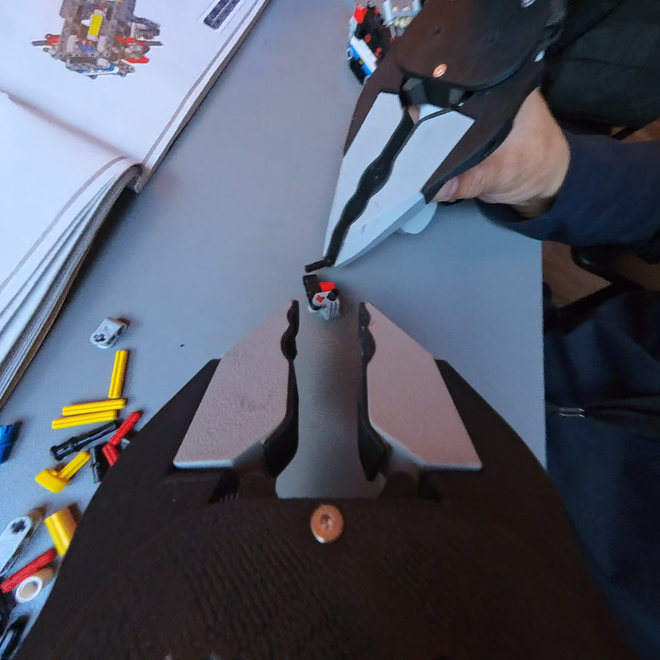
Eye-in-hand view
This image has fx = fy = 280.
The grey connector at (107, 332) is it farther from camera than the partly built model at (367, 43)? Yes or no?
No.
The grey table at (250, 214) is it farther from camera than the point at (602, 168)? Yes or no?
No.
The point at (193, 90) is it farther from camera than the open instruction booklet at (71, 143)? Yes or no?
Yes.
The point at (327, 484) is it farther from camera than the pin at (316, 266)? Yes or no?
No.
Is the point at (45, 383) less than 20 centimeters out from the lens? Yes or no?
Yes.
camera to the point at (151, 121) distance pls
Close to 0.179 meters.
